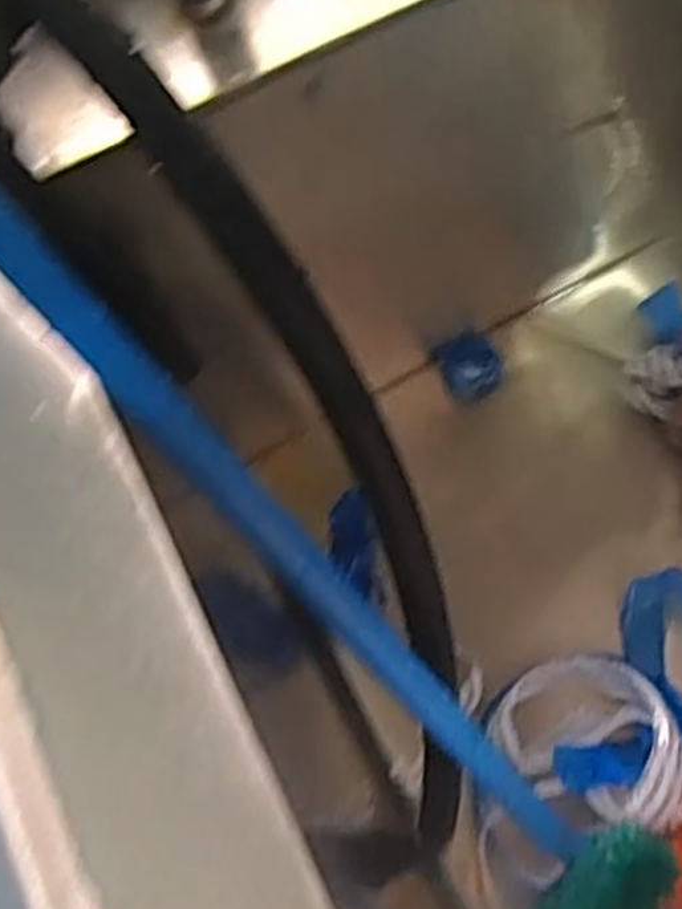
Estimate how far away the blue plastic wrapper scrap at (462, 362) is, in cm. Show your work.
Edges: (451, 335), (486, 396)
Real size ≈ 5.4 cm
Size in pixels = √((486 − 451)² + (396 − 335)²) = 70 px
Focal length ≈ 970 px
Depth = focal length × real size ÷ size in pixels = 970 × 5.4 ÷ 70 = 74.8 cm
